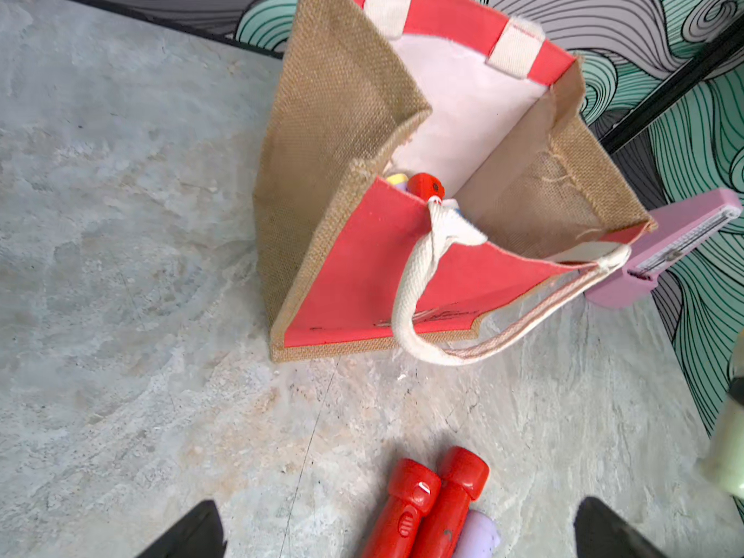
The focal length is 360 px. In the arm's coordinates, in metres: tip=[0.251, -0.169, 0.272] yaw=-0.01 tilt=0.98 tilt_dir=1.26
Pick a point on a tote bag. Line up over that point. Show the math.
Tote bag: at (351, 275)
Where the gripper would land: (274, 495)
Offset right in the image ~ 0.016 m
Offset up in the image ~ 0.127 m
Image right, in the arm's axes = (cos(yaw), sin(yaw)) = (cos(-0.01), sin(-0.01)) = (1.000, -0.010)
Image up, in the arm's axes = (-sin(yaw), cos(yaw)) = (0.010, 1.000)
Move = offset right * image right + offset up * image up = 0.016 * (1.000, -0.010) + 0.127 * (0.010, 1.000) = (0.017, 0.127) m
Goal = tip + move = (0.251, -0.169) + (0.017, 0.127) = (0.268, -0.042) m
Length of the move = sqrt(0.017**2 + 0.127**2) = 0.128 m
Already lined up (within 0.02 m)? 0.128 >= 0.02, so no
